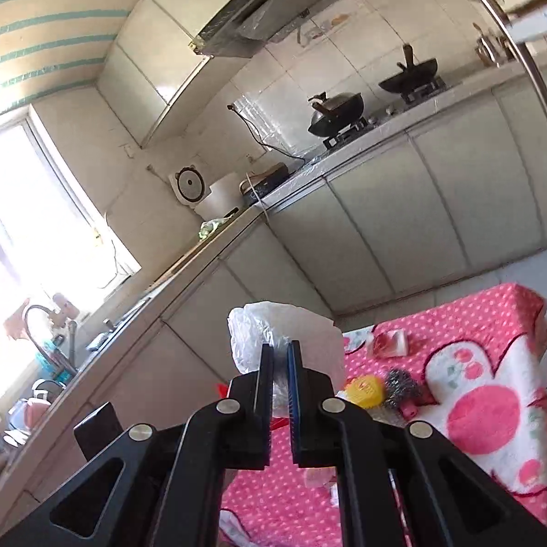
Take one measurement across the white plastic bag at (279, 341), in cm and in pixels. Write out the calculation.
Real size ≈ 6.0 cm
Opposite edges: (230, 332), (343, 353)
Apparent size = √((343 − 230)² + (353 − 332)²) = 115 px
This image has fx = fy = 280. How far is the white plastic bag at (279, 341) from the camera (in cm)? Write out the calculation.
Depth = focal length × real size ÷ apparent size = 280 × 6.0 ÷ 115 = 14.6 cm
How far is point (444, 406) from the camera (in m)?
0.330
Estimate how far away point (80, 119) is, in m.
1.262
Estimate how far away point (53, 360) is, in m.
0.830
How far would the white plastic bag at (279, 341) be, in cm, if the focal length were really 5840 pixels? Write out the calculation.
Depth = focal length × real size ÷ apparent size = 5840 × 6.0 ÷ 115 = 304.7 cm
